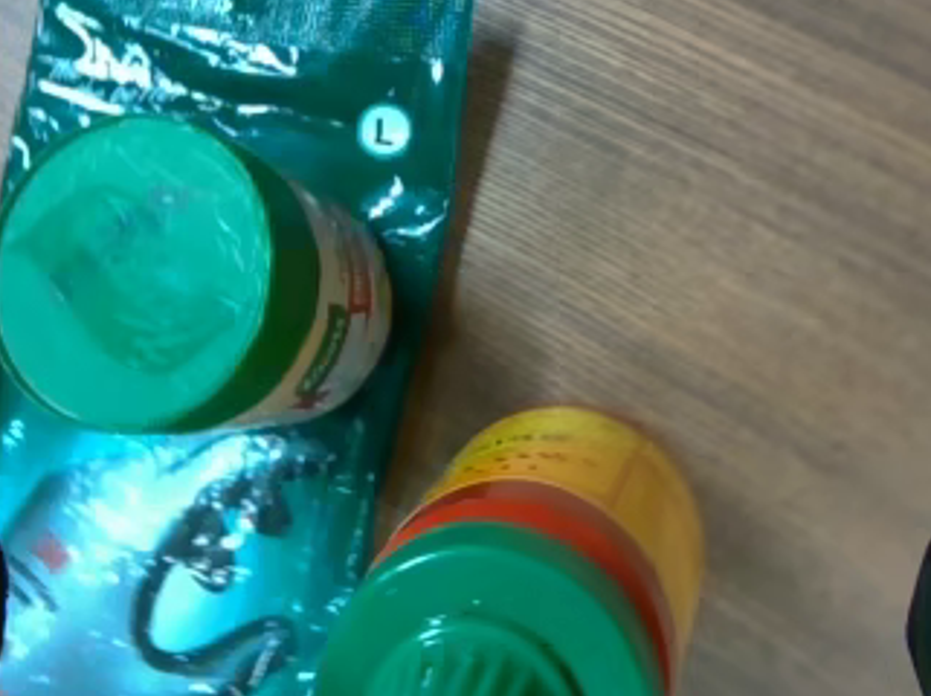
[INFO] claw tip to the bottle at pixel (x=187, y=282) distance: 109 mm
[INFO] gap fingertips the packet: 188 mm
